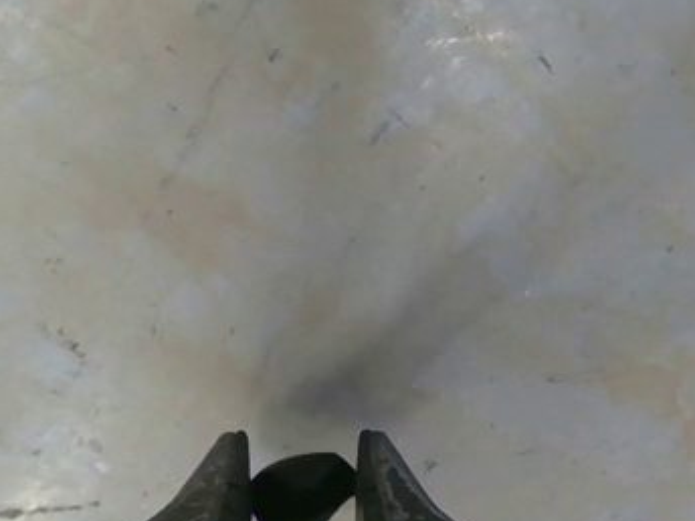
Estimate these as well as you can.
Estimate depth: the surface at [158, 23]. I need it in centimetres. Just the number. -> 12.3
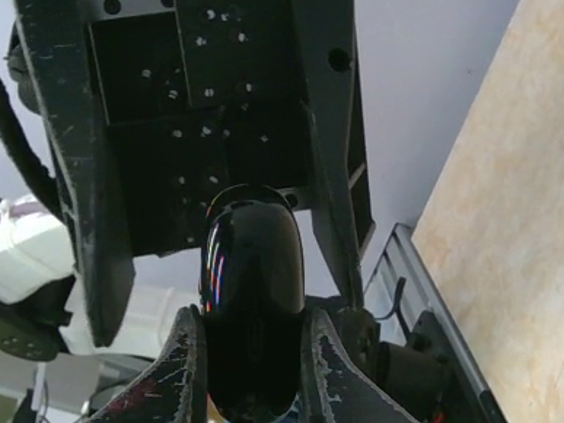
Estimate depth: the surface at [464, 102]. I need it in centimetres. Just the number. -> 78.0
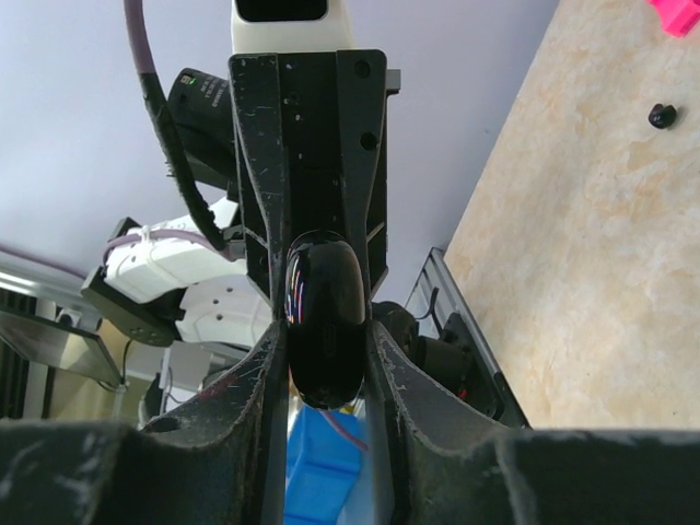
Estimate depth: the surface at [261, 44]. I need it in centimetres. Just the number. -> 21.5
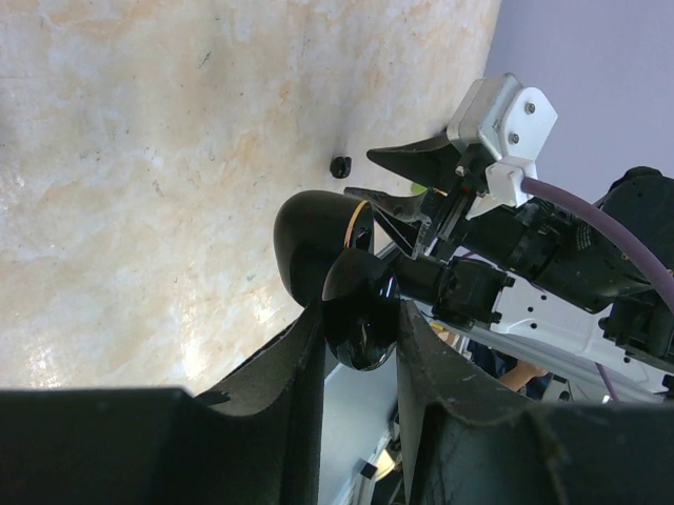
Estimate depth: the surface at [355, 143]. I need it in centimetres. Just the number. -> 41.2
